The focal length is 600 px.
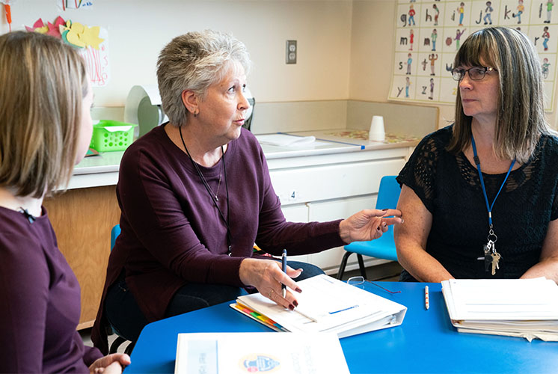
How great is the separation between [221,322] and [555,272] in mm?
957

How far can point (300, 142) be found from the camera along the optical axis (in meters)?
3.09

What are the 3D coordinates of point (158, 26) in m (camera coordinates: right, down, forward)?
(-0.62, -0.82, 3.10)

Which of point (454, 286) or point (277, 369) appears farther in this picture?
point (454, 286)

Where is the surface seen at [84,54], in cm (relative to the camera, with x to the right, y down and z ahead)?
(-92, -63, 287)

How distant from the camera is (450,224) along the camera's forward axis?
1785 millimetres

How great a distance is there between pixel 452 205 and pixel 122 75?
1.90 meters

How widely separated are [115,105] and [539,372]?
2449 millimetres

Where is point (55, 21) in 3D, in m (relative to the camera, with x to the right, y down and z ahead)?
(-1.03, -0.76, 2.78)

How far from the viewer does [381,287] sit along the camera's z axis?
4.70ft

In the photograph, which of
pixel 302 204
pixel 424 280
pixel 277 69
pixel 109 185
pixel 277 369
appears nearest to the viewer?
pixel 277 369

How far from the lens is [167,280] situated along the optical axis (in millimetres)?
1573

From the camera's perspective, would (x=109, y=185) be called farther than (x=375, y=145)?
No

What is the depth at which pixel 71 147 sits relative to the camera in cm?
98

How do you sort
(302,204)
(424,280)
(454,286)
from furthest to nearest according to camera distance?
1. (302,204)
2. (424,280)
3. (454,286)

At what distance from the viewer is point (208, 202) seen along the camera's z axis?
5.51 feet

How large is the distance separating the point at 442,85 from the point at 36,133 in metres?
2.71

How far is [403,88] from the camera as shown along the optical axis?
3.48m

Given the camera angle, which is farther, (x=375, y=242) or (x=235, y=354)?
(x=375, y=242)

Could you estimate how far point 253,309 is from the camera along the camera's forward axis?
1262 mm

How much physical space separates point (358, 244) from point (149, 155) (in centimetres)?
127

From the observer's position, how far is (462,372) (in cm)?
105

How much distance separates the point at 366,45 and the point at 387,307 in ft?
8.81
